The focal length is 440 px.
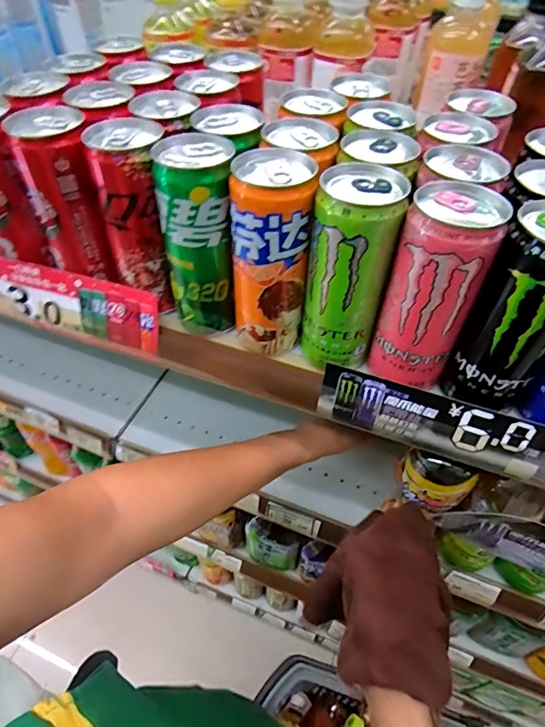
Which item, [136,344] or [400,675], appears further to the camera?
[136,344]

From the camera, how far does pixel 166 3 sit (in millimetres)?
536

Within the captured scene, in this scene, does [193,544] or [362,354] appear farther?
[193,544]

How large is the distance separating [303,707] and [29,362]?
0.857 m

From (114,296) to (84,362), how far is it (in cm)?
36.8

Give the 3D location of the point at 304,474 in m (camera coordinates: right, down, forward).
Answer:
(0.044, 0.154, 0.610)

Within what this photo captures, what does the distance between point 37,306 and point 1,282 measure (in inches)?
1.56

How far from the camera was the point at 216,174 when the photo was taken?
11.27 inches

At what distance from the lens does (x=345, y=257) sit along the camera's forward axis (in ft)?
0.904

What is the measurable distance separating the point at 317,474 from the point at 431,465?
0.689 feet

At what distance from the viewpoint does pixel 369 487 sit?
1.939 ft

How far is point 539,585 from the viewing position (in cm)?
48.4

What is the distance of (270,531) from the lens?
2.379 feet

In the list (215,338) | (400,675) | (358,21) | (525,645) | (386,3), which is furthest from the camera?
(525,645)

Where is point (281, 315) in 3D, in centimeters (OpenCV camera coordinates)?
(0.7, -3.6, 33.6)

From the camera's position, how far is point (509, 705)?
3.119ft

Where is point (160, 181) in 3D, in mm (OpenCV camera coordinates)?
(-76, -123, 299)

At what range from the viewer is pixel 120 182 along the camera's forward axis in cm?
31.0

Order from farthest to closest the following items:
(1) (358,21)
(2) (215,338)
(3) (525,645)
(3) (525,645), (1) (358,21), (2) (215,338)

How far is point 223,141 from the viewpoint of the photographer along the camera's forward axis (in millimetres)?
307

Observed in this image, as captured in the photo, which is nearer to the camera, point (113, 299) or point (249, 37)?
point (113, 299)

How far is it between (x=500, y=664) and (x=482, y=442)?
2.124ft

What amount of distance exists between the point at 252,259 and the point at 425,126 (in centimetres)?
17.2
